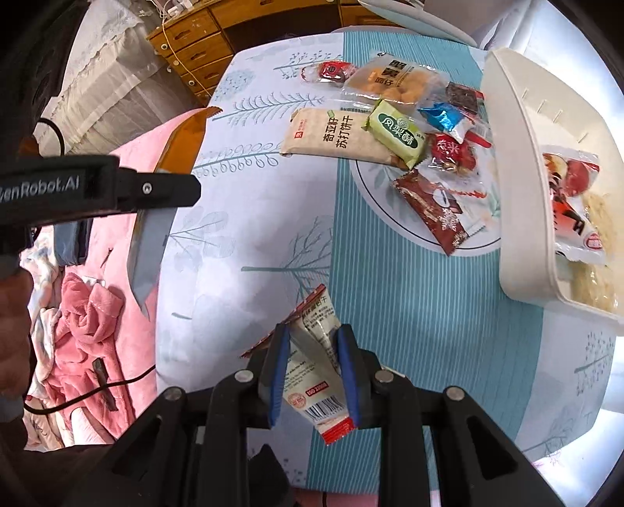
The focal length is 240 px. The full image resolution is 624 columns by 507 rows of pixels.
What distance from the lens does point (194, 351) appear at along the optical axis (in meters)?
0.223

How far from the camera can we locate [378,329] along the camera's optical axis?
0.633 feet

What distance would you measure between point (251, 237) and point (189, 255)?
8.0 centimetres

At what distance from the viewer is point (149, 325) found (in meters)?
0.395

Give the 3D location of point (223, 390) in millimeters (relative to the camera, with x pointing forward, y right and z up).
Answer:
(68, -30, -40)

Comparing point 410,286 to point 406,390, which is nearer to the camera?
point 406,390

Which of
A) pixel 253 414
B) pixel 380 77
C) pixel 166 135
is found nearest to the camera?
pixel 253 414

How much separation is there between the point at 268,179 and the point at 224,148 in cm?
9.0

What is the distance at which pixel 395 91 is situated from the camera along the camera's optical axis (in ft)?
0.605

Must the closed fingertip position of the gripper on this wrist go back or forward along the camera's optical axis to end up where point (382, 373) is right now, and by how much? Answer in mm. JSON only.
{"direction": "back", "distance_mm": 50}

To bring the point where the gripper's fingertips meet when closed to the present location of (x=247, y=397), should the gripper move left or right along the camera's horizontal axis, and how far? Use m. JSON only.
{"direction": "left", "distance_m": 0.023}

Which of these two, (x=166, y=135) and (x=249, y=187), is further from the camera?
(x=166, y=135)

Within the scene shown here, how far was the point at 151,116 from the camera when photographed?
0.906 metres

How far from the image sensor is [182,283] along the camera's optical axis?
23.9 centimetres

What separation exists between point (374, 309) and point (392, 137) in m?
0.154

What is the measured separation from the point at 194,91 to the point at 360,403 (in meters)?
1.457

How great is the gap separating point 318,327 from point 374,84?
243mm

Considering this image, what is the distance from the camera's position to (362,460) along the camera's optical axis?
0.567 ft

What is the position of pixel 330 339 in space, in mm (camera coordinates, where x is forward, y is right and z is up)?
(119, 9, -36)

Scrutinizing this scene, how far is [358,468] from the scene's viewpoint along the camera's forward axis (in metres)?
0.172

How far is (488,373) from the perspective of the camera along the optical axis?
0.538ft

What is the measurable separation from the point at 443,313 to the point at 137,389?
1.942 feet

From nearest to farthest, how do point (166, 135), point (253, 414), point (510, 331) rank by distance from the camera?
point (253, 414), point (510, 331), point (166, 135)

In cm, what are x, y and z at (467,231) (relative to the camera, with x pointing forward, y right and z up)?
(18.3, 14.0, 3.3)

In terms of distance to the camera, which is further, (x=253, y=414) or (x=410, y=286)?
(x=410, y=286)

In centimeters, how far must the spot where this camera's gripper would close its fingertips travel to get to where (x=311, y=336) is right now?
0.9

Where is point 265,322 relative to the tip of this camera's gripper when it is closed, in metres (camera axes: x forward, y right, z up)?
(0.084, -0.045, -0.013)
